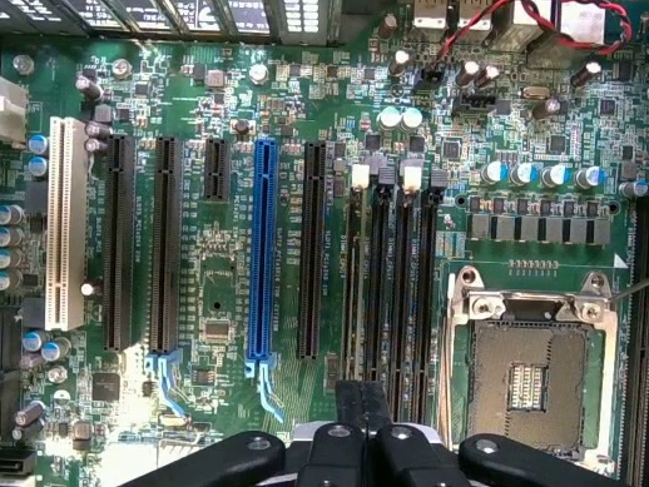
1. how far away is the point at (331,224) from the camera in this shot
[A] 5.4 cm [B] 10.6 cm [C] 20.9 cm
C
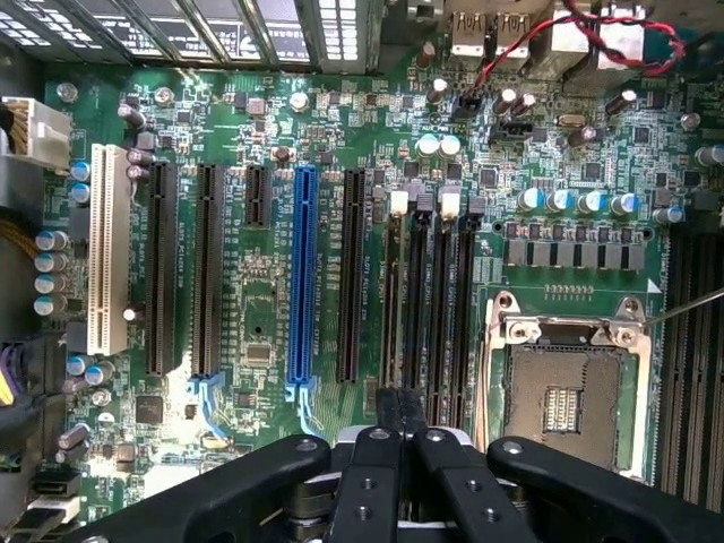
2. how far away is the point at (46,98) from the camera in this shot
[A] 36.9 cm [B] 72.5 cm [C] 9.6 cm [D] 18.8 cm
D
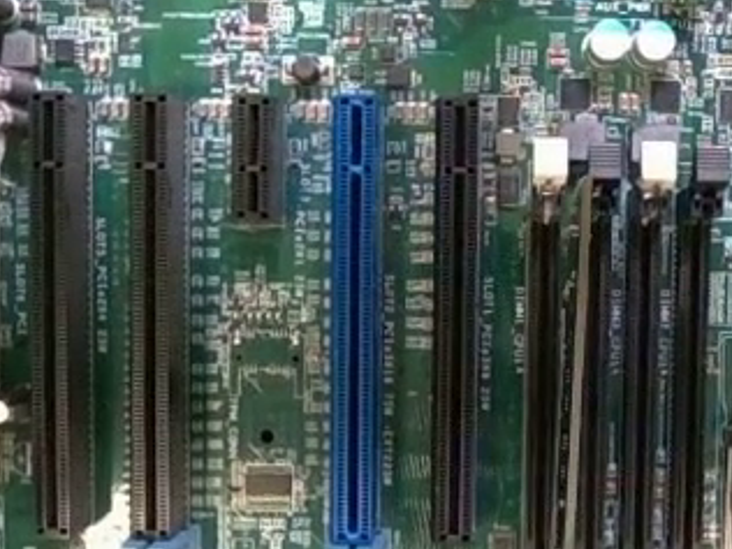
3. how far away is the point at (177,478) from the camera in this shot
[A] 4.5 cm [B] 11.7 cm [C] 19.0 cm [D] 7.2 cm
C
